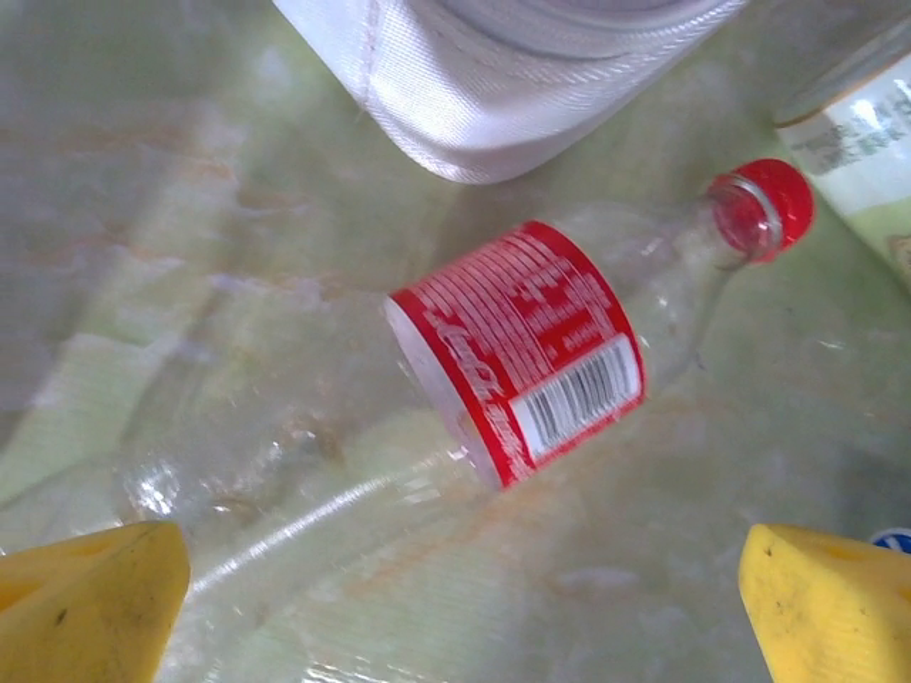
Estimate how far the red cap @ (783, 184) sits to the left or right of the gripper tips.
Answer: Right 3.8 inches.
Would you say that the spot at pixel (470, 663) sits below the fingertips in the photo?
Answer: Yes.
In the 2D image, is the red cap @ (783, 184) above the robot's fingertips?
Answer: Yes.
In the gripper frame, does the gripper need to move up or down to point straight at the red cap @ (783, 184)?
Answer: Up.
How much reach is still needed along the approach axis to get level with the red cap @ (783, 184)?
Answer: 4.1 inches.
